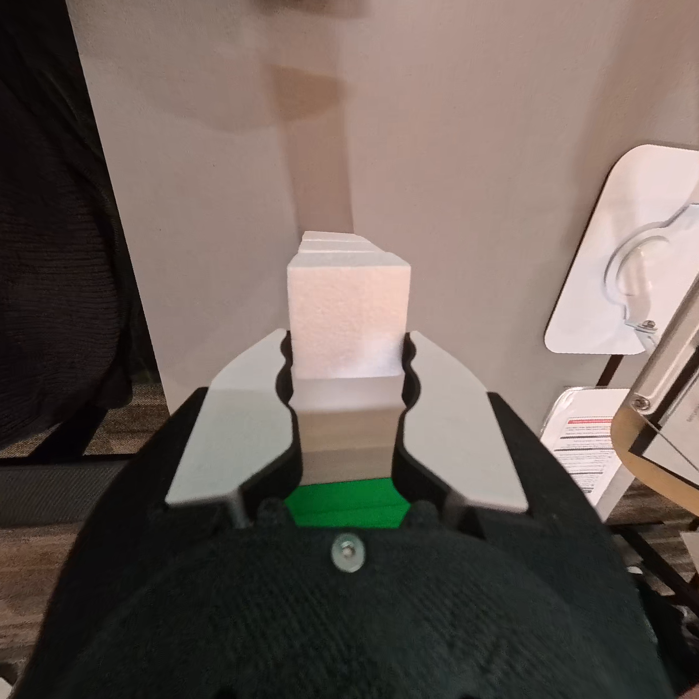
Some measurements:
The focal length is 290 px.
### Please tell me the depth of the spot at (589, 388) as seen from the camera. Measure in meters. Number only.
0.423

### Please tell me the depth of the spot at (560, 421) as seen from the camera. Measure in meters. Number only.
0.444

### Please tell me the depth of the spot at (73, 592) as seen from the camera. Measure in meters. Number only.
0.048

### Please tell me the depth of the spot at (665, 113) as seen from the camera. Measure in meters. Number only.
0.279

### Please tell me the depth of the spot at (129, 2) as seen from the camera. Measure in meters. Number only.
0.209

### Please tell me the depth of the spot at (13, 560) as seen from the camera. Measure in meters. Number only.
1.452

